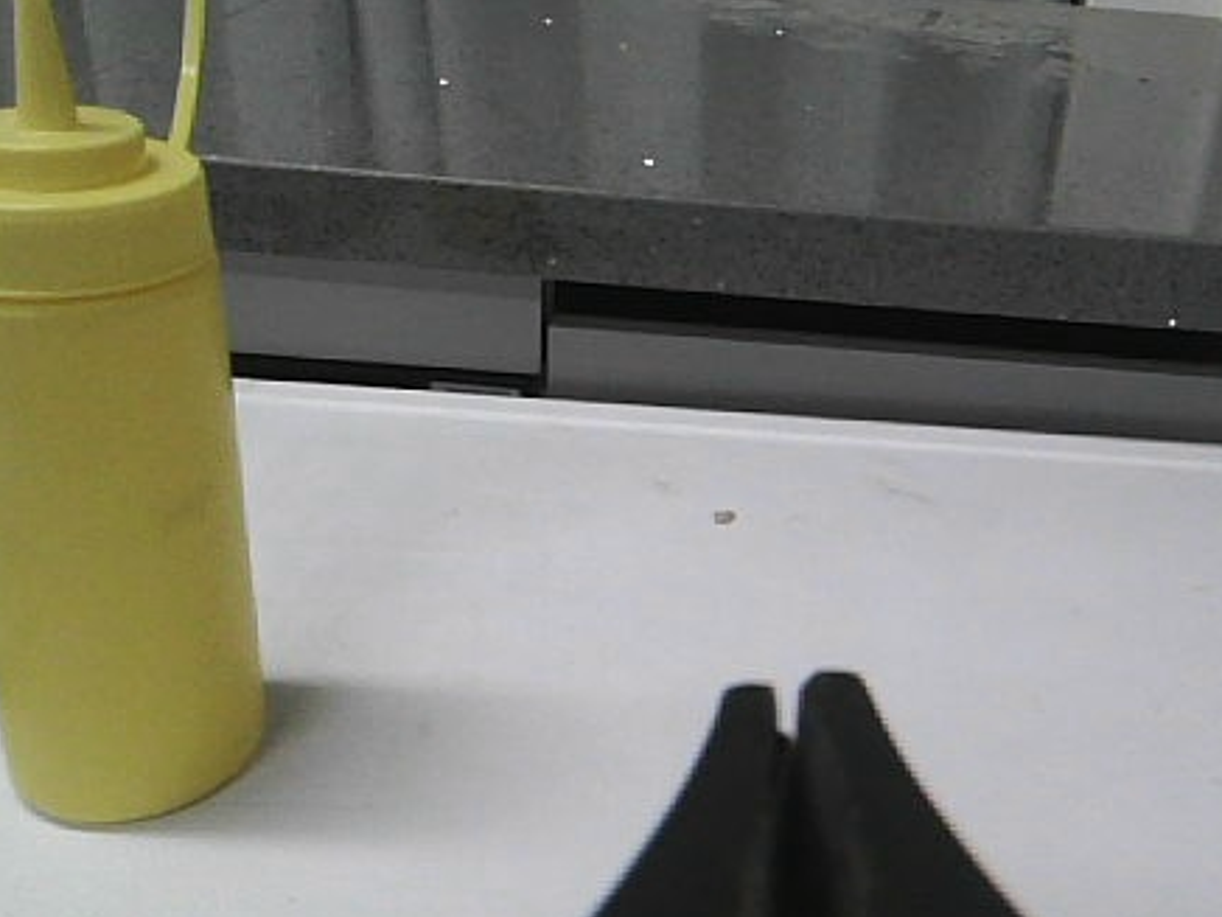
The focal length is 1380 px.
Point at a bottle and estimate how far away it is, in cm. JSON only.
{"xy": [60, 231], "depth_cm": 28.3}
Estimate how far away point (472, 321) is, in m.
0.593
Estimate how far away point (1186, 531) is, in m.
0.538
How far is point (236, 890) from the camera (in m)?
0.336
